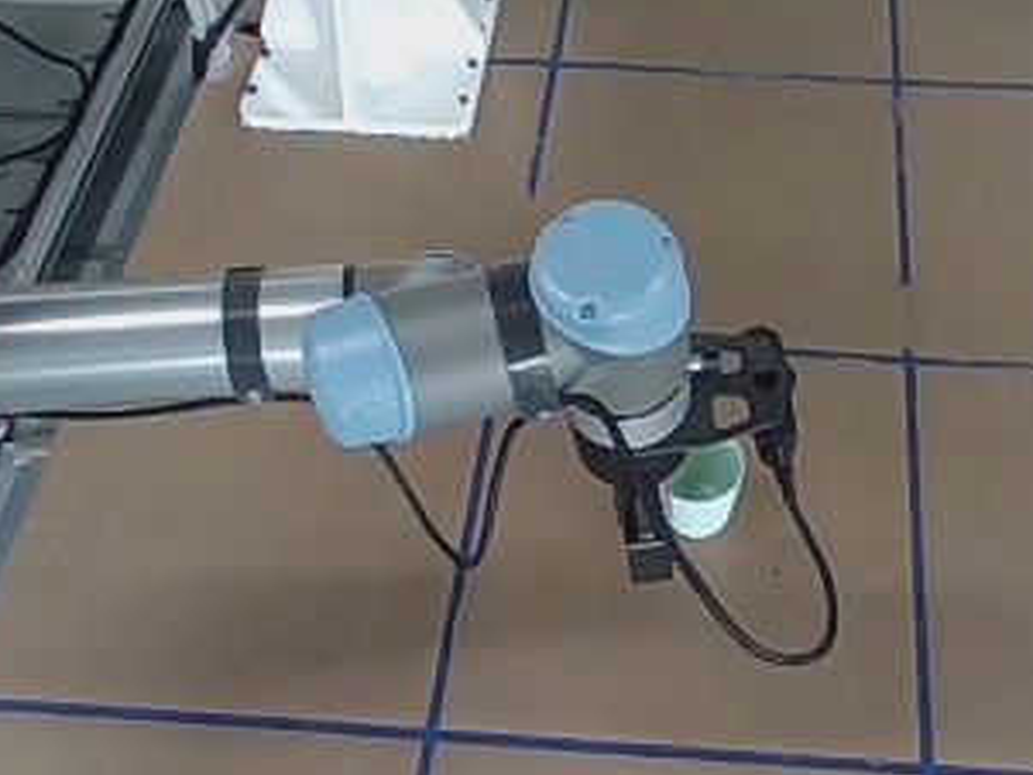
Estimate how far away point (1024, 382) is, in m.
1.228
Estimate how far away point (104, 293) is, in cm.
73.1
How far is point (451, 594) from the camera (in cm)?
109.3
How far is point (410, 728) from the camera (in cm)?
102.7
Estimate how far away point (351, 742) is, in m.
1.021
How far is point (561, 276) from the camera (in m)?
0.607
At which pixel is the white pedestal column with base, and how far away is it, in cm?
(368, 32), 138.3 cm
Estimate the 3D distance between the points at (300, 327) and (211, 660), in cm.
45.5
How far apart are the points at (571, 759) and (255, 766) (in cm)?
25.1
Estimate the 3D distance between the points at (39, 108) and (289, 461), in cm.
167.6
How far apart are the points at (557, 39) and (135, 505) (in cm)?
72.6
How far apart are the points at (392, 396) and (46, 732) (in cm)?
61.3
